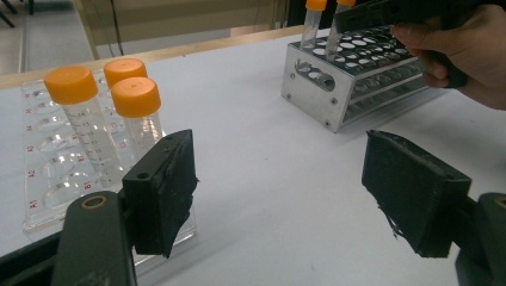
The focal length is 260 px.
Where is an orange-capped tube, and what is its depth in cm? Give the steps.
Location: (122, 68)
Endpoints: (106, 75), (143, 64)
Size in pixels = √((143 − 106)² + (75 − 64)²) = 39 px
Physical size ≈ 1.9 cm
Distance = focal length × physical size ÷ size in pixels = 260 × 1.9 ÷ 39 = 12.7 cm
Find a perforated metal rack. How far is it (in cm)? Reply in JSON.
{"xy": [339, 85], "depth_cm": 27.3}
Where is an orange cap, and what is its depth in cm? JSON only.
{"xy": [69, 81], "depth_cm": 12.1}
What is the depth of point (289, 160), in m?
0.265
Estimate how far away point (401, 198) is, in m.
0.081
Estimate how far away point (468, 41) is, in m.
0.225
